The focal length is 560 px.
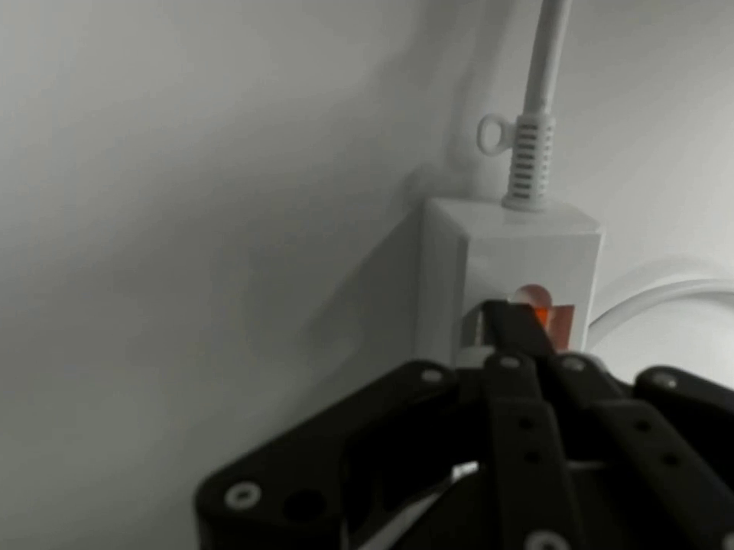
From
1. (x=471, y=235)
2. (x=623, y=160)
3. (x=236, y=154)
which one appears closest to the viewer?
(x=471, y=235)

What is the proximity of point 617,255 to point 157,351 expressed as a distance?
17.9 centimetres

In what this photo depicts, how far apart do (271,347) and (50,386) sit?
7.4 centimetres

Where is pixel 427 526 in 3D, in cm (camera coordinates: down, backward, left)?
(3.7, -8.2, -0.9)

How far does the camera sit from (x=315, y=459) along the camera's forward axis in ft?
0.309

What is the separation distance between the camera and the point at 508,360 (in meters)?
0.126

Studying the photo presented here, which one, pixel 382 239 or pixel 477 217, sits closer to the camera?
pixel 477 217

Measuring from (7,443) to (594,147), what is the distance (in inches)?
9.19

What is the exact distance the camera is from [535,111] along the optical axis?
0.552ft

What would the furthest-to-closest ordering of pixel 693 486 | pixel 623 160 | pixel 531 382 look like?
pixel 623 160 → pixel 531 382 → pixel 693 486

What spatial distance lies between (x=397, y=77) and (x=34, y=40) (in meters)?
0.102

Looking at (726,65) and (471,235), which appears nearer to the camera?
(471,235)

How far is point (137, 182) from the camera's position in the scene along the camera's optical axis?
17.9cm

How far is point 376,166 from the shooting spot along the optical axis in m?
0.190

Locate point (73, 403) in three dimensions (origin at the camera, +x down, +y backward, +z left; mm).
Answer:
(45, -203, 101)

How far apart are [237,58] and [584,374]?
0.132 meters

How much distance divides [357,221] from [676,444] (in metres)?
0.129

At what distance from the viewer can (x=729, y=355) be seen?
0.252 meters

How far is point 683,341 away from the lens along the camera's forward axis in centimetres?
24.4

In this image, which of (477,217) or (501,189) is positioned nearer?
(477,217)

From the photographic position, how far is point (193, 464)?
0.221 metres

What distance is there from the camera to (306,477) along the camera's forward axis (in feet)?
0.296

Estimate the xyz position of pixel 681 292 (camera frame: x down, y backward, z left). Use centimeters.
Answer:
(0.8, -23.1, -13.5)
